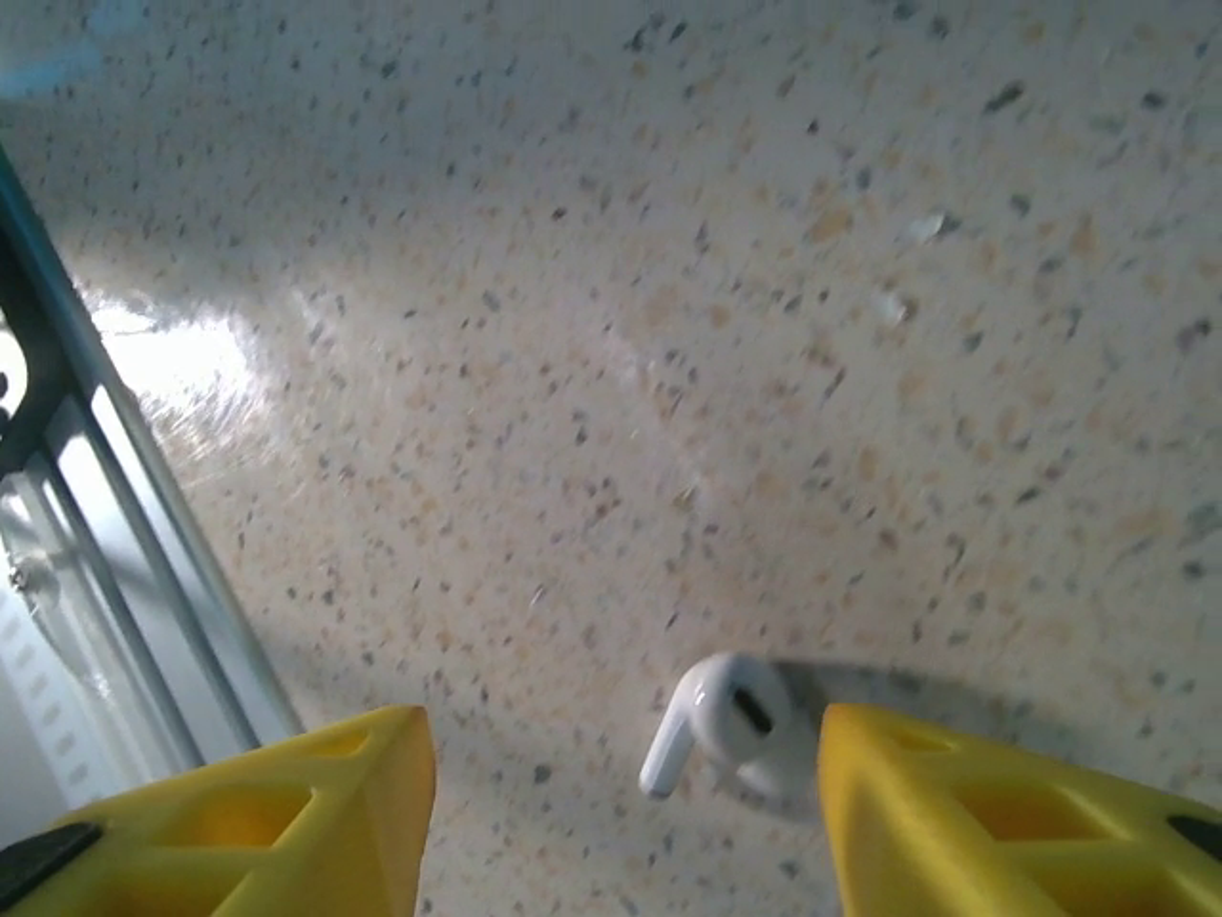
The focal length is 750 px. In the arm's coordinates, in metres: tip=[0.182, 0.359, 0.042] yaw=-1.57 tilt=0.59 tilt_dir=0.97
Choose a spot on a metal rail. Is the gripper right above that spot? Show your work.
Metal rail: pixel (115, 574)
Going straight down, the gripper lands at: (718, 656)
Gap right in the picture ≈ -0.187 m
Gap up in the picture ≈ -0.013 m, after correcting for the viewing angle (in raw pixels, the point is above the landing spot)
Picture right, in the arm's axes = (cos(yaw), sin(yaw)) = (cos(-1.57), sin(-1.57)) = (0.001, -1.000)
Picture up, in the arm's axes = (-sin(yaw), cos(yaw)) = (1.000, 0.001)
Move = gap right × picture right + gap up × picture up = -0.187 × (0.001, -1.000) + (-0.013) × (1.000, 0.001) = (-0.013, 0.187) m
New position = tip + move = (0.182, 0.359) + (-0.013, 0.187) = (0.169, 0.546) m
Distance to move = √((-0.013)² + 0.187²) = 0.187 m
Lined up (within 0.02 m)? 0.187 ≥ 0.02, so no
